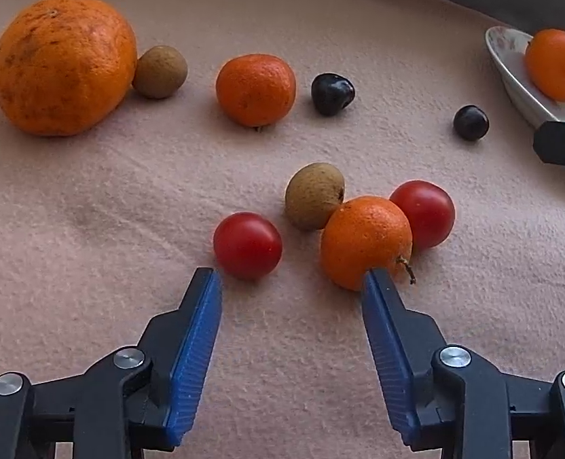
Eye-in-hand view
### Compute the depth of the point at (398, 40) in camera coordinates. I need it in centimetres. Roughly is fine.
30 centimetres

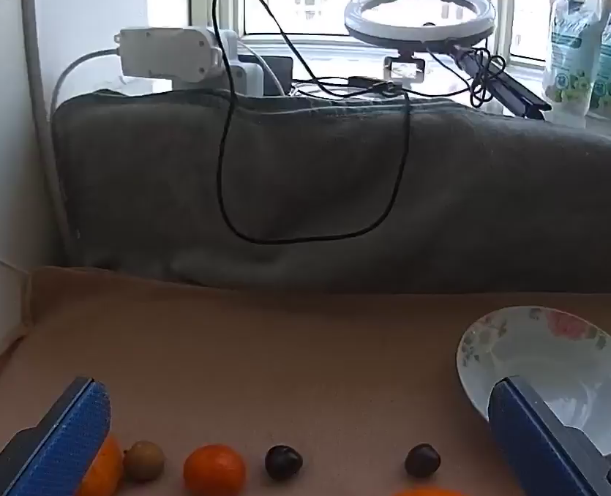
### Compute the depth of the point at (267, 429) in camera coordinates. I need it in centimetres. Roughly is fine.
32 centimetres

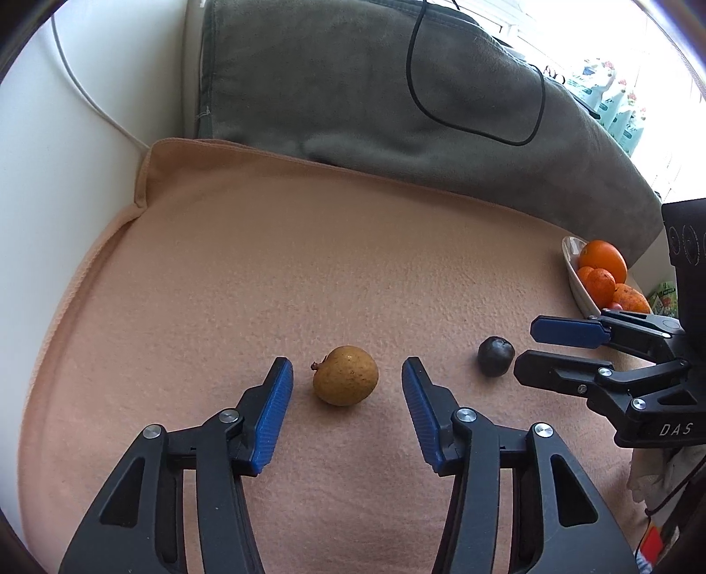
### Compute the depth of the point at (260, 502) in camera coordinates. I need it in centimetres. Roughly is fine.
8 centimetres

